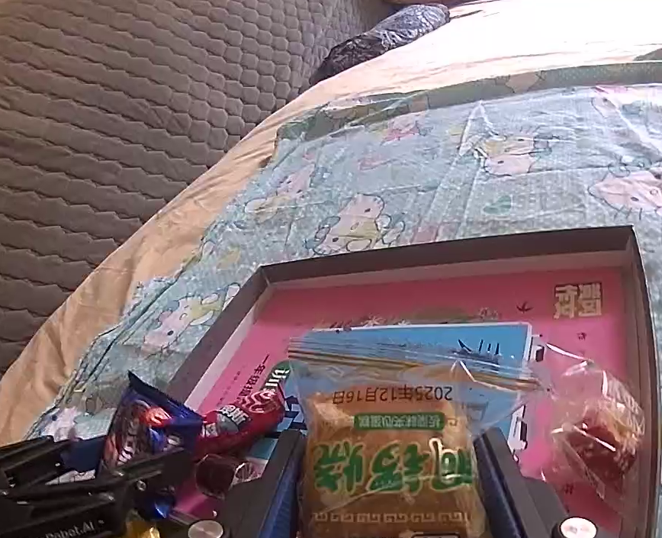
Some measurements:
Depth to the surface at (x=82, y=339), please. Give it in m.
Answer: about 0.519 m
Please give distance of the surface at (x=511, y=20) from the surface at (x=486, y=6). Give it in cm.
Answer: about 38.4 cm
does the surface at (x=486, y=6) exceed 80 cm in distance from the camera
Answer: yes
